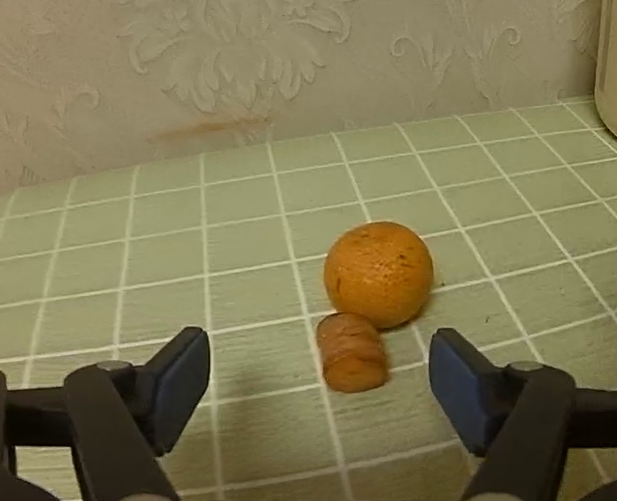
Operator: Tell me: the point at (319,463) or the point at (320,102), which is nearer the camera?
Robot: The point at (319,463) is closest.
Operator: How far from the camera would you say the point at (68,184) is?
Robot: The depth is 31.9cm.
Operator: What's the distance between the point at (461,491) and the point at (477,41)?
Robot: I'd say 27.9cm.
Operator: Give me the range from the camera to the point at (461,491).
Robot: I'd say 15.9cm.
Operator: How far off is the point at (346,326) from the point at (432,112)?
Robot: It comes to 21.7cm.
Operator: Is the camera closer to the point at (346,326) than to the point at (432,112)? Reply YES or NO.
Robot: YES
